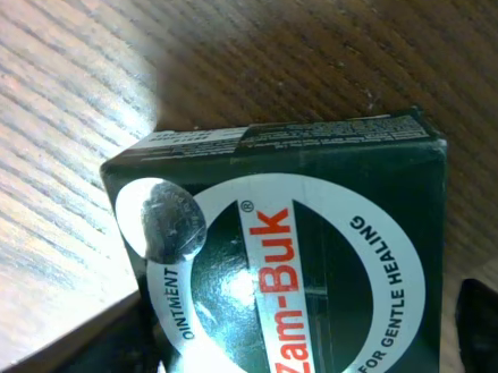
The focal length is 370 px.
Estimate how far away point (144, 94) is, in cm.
8.5
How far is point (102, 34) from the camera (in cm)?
8.0
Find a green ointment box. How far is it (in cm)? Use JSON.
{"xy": [280, 215], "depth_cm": 6.6}
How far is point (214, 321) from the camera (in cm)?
7.6
